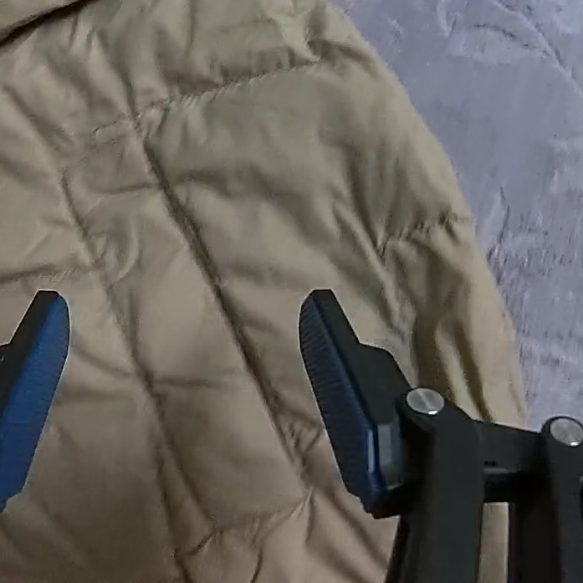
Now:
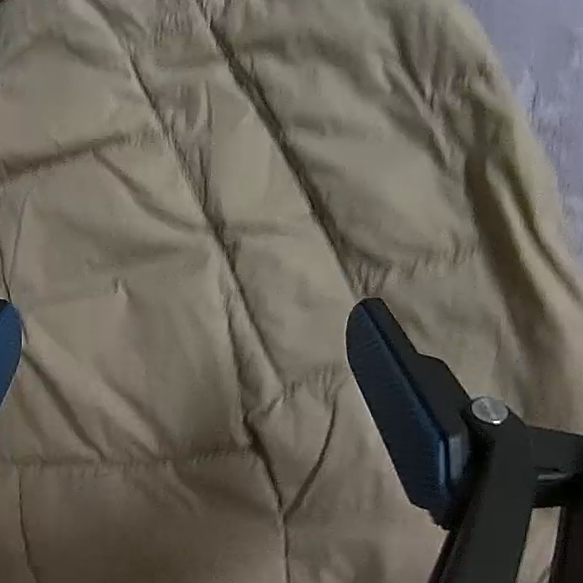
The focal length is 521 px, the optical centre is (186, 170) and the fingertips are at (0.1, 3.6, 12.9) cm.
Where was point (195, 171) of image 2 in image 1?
[124, 316]
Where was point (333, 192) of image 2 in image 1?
[268, 350]
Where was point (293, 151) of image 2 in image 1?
[228, 301]
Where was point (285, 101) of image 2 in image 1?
[222, 244]
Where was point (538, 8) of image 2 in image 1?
[517, 120]
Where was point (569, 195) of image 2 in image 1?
[528, 339]
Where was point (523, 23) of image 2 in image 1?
[499, 139]
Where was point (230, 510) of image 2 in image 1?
out of view
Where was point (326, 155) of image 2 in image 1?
[262, 311]
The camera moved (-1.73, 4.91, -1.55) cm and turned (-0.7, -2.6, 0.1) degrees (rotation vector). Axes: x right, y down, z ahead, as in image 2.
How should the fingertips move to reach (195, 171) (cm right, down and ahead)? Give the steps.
In image 1: (124, 316)
Lens distortion: small
Corrected for the turn = (124, 316) rotated by (0.7, 2.6, -0.1) degrees = (148, 309)
Parallax in y = 309 - 171 = 138 px
Pixels from centre = 309 - 170 = 139 px
Depth = (focal length * move down - pixels from centre * move ahead) / parallax = (521 * 4.91 - 139 * (-1.55)) / 138 = (2558.11 - (-215.45)) / 138 = 2773.56 / 138 = 20.1 cm
Right of the camera = (x - centre x) * depth / focal length = (195 - 186) * 20.1 / 521 = 0.3 cm
Down from the camera = (y - centre y) * depth / focal length = (171 - 170) * 20.1 / 521 = 0.0 cm
From the fingertips = (right, down, depth) - fingertips = (0.3, 0.0, 20.1) - (0.1, 3.6, 12.9) = (0.2, -3.6, 7.2) cm
Between the fingers? no
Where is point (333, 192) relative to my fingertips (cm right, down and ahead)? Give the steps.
In image 1: (268, 350)
Lens distortion: small
Corrected for the turn = (268, 350) rotated by (0.7, 2.6, -0.1) degrees = (292, 344)
Parallax in y = 344 - 192 = 152 px
Pixels from centre = 344 - 170 = 174 px
Depth = (focal length * move down - pixels from centre * move ahead) / parallax = (521 * 4.91 - 174 * (-1.55)) / 152 = (2558.11 - (-269.7)) / 152 = 2827.81 / 152 = 18.6 cm
Right of the camera ≈ 5.4 cm
Down from the camera ≈ 0.8 cm
From the fingertips = (right, down, depth) - fingertips = (5.4, 0.8, 18.6) - (0.1, 3.6, 12.9) = (5.3, -2.8, 5.7) cm
Between the fingers? no
